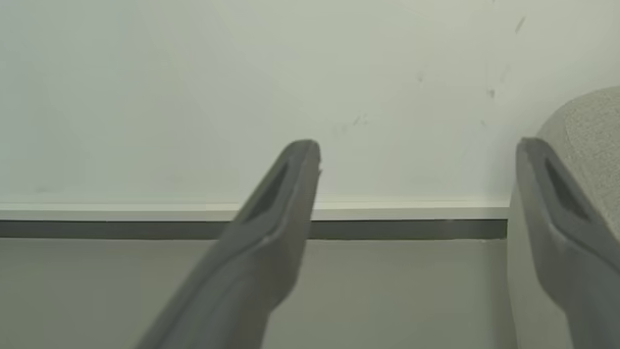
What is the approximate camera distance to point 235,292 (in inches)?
3.09

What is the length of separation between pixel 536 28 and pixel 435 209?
0.293 metres

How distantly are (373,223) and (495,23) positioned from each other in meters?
0.349

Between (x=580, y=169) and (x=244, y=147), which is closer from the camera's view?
(x=580, y=169)

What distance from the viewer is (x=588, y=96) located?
1.368ft

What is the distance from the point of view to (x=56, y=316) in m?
0.784

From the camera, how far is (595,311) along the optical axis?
2.47 inches

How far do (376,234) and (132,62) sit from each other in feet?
1.329

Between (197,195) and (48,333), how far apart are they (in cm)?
25.8

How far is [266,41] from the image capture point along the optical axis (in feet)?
2.037

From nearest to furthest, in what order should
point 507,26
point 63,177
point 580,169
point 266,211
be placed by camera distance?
1. point 266,211
2. point 580,169
3. point 507,26
4. point 63,177

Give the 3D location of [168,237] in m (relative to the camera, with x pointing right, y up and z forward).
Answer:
(-0.215, -0.097, 0.856)

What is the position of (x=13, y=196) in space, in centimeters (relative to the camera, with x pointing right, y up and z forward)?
(-45.1, -3.1, 88.6)

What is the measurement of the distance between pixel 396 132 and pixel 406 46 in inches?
4.80

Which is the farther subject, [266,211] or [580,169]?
[580,169]

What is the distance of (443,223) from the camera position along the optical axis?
71.2 centimetres

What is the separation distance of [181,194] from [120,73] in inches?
7.71

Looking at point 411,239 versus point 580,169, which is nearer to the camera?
point 580,169

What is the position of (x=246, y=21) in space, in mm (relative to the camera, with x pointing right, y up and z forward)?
(-75, 184, 614)

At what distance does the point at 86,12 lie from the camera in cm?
66.3

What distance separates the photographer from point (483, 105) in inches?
23.38

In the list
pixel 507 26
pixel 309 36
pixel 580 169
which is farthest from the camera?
pixel 309 36

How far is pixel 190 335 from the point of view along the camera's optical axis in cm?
7.2
